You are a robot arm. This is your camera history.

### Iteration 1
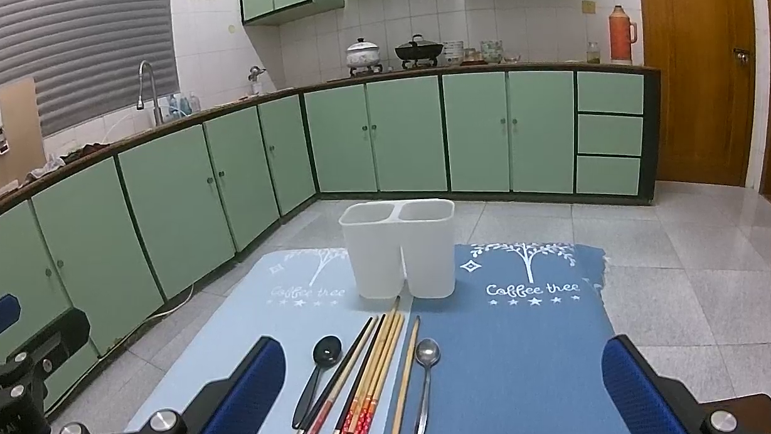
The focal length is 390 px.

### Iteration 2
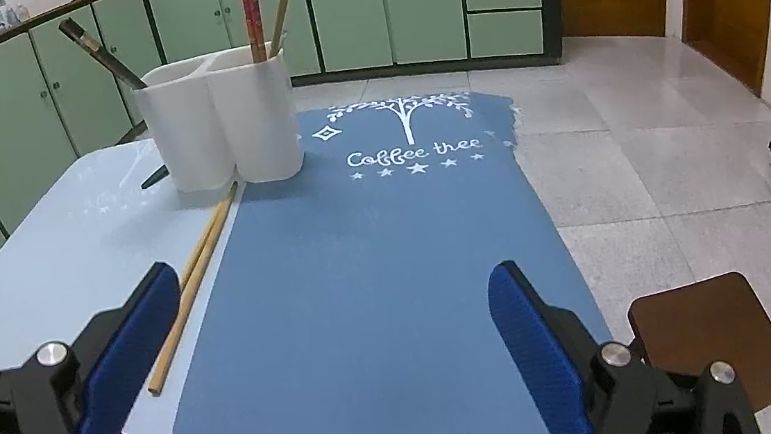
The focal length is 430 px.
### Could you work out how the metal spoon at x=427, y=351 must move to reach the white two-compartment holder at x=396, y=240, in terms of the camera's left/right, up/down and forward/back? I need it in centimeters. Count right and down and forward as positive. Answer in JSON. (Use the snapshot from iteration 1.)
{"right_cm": -4.4, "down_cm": -12.6, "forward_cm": 7.4}

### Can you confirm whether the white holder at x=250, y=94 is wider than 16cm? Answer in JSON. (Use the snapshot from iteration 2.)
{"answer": false}

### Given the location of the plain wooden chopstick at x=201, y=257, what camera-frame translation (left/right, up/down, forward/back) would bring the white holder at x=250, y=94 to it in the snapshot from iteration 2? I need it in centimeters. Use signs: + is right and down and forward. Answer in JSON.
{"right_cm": -3.5, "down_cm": 13.7, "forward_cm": -4.2}

